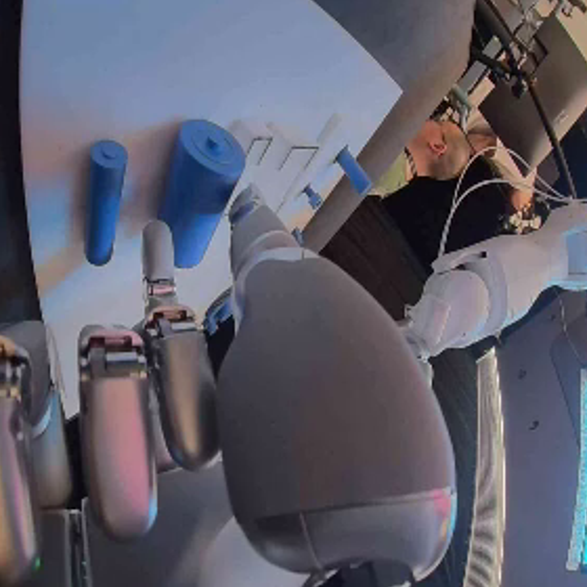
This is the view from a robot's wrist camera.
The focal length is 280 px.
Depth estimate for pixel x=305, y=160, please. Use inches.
7.9 in

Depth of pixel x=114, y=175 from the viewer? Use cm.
8.1 cm

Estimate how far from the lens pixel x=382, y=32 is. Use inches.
7.6 in

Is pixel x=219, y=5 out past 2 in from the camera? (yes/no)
yes

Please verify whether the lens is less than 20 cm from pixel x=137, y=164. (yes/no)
yes

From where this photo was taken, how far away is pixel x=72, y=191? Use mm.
86 mm

